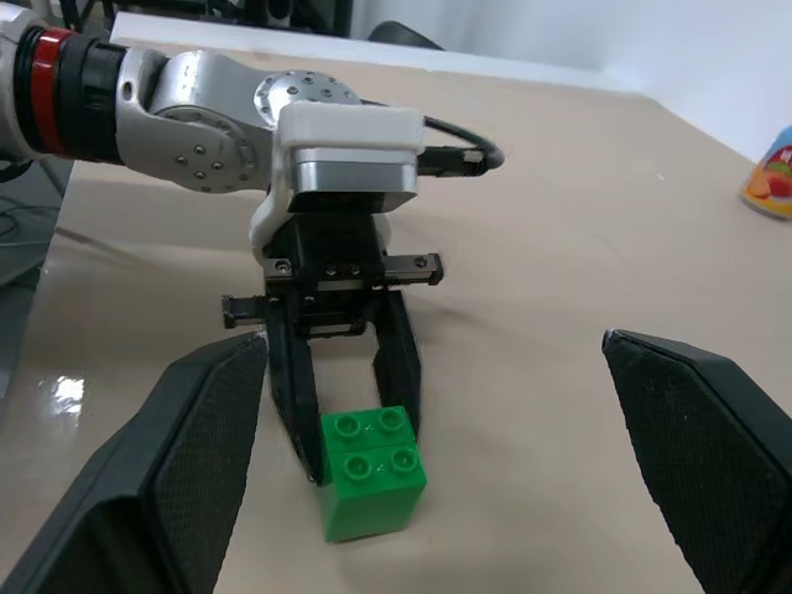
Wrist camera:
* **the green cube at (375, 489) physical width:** 3.9 cm
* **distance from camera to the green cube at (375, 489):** 17.3 cm
